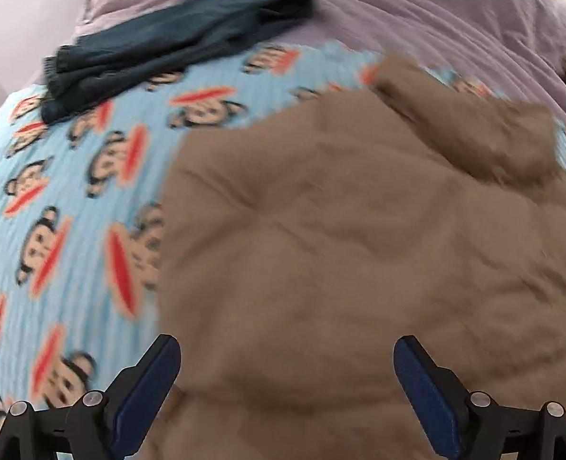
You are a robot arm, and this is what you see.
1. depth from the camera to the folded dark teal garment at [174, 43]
about 33.2 cm
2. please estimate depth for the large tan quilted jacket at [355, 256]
about 16.6 cm
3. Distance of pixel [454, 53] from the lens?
about 39.7 cm
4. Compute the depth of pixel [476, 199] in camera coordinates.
about 18.8 cm
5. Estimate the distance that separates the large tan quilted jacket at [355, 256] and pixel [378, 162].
about 6.8 cm
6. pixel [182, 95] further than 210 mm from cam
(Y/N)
Y
